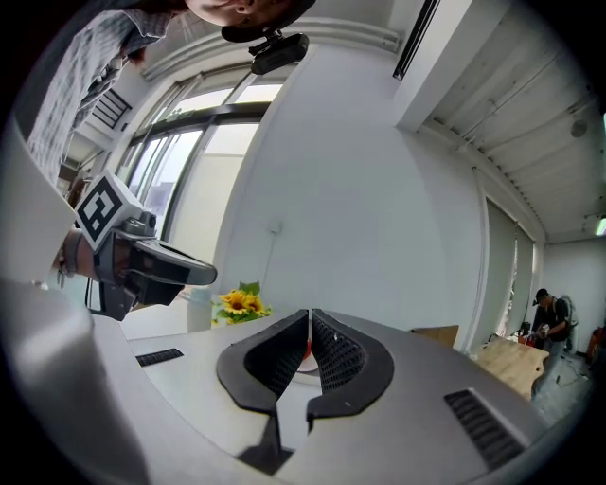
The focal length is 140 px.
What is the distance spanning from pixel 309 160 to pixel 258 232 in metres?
0.602

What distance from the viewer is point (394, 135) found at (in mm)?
952

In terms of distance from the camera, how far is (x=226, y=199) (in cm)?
125.6

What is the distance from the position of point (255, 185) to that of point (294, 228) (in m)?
0.415

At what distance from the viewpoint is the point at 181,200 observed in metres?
1.289

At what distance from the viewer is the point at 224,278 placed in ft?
2.787

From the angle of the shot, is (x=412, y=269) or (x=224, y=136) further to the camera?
(x=224, y=136)

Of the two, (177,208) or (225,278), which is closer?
(225,278)

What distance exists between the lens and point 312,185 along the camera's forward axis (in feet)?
2.978

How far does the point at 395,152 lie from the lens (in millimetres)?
933

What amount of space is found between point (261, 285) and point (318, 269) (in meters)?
0.366

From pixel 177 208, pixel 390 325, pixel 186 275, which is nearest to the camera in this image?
pixel 186 275

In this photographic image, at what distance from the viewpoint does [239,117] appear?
1.357 meters

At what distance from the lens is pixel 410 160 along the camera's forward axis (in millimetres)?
925

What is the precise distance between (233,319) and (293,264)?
493mm

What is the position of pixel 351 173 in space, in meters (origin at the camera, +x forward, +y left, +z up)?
(0.913, -0.298, 0.453)

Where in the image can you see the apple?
(308, 352)

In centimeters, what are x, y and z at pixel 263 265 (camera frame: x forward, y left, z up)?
(85.8, 27.6, -16.1)
